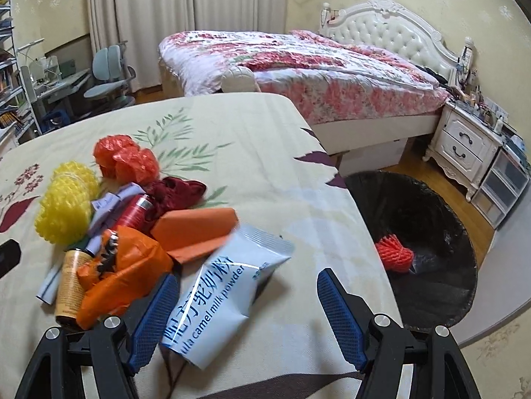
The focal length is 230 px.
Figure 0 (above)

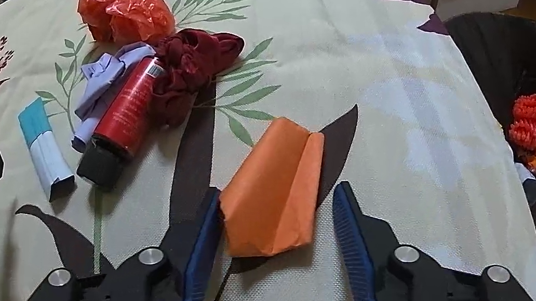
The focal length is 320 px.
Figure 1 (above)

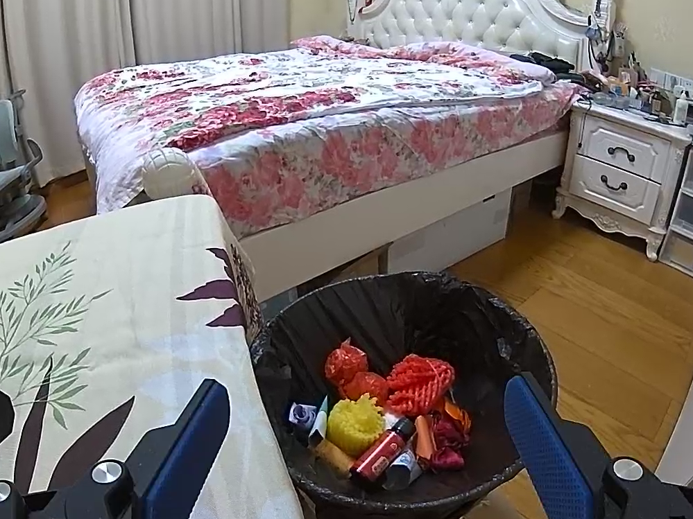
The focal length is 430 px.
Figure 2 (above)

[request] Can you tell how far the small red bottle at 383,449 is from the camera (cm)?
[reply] Depth: 34.5cm.
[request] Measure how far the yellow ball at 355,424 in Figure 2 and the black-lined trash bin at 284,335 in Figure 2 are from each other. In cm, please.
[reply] It's about 10.9cm.
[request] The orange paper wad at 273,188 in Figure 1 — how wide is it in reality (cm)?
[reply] My estimate is 3.3cm.
